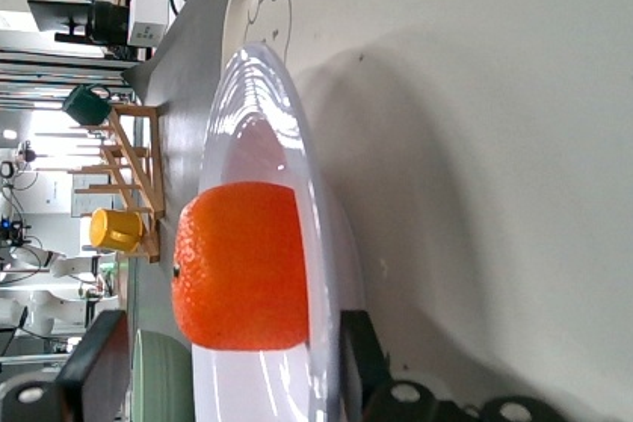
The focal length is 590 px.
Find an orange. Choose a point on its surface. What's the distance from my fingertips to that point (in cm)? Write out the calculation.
Where the fingertips would meet: at (220, 353), depth ≈ 16.4 cm
Orange: at (239, 251), depth ≈ 21.1 cm
Forward = object depth - fingertip depth = 21.1 - 16.4 = 4.7 cm
Right of the fingertips ≈ 0.4 cm
Down from the fingertips ≈ -1.9 cm
Distance = sqrt(forward^2 + right^2 + down^2) = sqrt(4.7^2 + 0.4^2 + (-1.9)^2) = 5.1 cm
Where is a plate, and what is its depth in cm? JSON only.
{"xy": [269, 406], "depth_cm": 28.3}
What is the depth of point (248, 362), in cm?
31.0
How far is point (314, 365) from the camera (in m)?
0.15
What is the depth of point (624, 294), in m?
0.10
